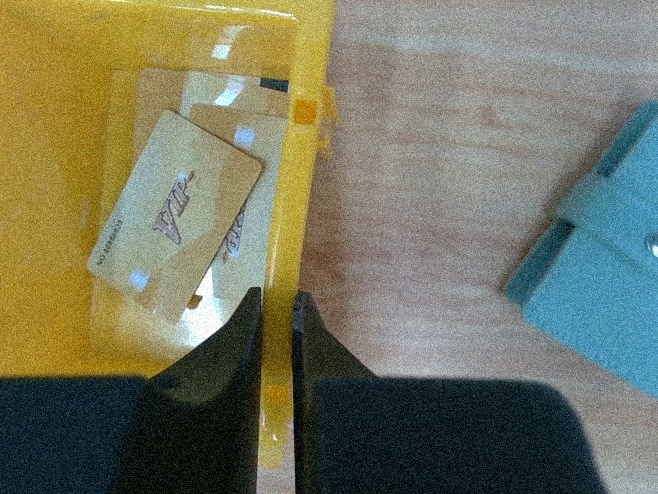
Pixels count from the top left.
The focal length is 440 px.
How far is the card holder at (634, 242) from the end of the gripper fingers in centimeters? 14.0 cm
